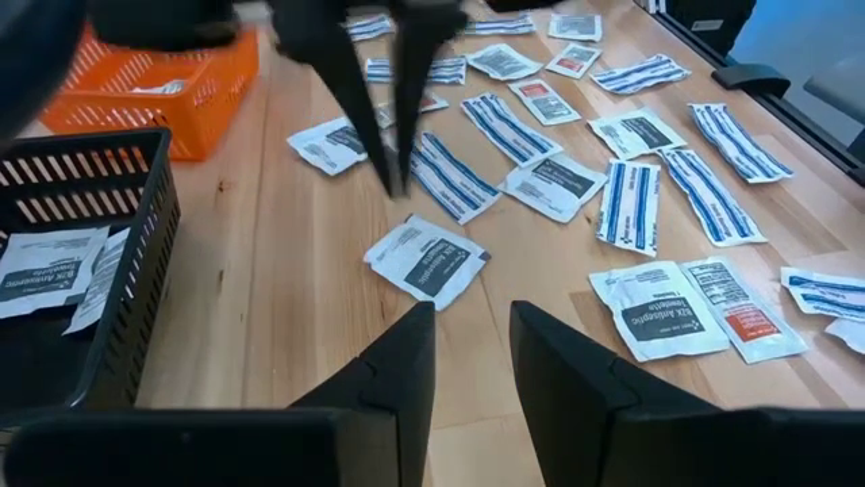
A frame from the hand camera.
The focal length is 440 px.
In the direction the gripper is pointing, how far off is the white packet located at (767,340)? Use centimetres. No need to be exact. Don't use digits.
nine centimetres
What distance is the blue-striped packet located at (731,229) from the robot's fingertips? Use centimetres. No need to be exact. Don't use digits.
twenty-three centimetres
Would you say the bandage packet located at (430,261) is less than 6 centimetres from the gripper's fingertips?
nope
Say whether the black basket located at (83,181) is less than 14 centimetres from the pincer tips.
nope
